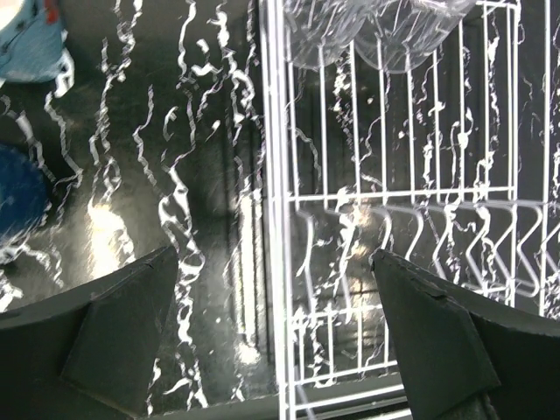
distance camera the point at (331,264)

339 mm

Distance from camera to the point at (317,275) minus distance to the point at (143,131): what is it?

51 mm

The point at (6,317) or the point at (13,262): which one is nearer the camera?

The point at (6,317)

